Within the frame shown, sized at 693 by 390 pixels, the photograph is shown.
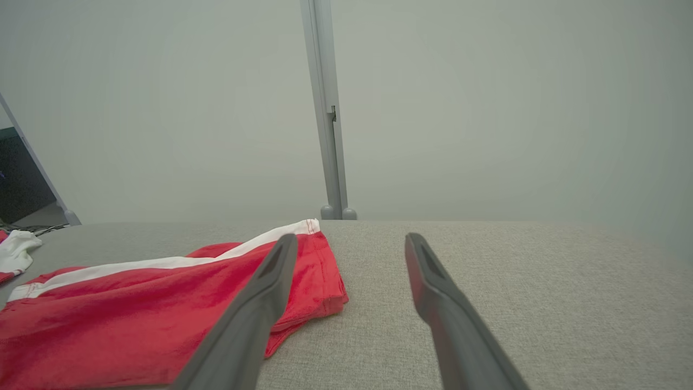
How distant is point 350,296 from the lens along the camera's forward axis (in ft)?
0.857

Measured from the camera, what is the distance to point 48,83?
0.701 meters

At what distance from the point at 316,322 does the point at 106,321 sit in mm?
165

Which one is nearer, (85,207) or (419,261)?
(419,261)

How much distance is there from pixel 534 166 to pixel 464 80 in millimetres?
250

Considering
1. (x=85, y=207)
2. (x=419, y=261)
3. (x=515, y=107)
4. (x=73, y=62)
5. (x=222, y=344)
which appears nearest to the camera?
(x=222, y=344)

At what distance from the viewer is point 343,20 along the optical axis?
0.526 m

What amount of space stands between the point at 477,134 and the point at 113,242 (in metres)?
0.715

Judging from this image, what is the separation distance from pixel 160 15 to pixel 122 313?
0.693 m

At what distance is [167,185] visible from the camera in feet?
2.656

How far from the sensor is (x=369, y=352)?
0.208 metres

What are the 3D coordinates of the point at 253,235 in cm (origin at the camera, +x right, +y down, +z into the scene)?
(-13.7, 2.7, 39.5)

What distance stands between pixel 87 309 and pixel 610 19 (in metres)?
0.838

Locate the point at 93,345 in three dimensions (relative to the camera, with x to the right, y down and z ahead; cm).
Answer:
(-18.3, 9.3, 18.6)

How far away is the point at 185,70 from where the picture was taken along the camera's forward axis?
2.087 feet

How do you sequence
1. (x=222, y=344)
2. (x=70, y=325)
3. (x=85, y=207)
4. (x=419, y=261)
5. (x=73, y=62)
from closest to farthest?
(x=222, y=344) → (x=419, y=261) → (x=70, y=325) → (x=73, y=62) → (x=85, y=207)

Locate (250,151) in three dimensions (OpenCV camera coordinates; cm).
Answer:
(-25.4, -17.3, 71.2)

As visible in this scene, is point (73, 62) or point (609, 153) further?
point (73, 62)

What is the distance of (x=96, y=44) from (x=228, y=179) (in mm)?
450

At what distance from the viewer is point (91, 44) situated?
2.082 ft

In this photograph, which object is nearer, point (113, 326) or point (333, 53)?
point (113, 326)

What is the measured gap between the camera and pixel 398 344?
0.213 meters

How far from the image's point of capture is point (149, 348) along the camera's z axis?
188 millimetres
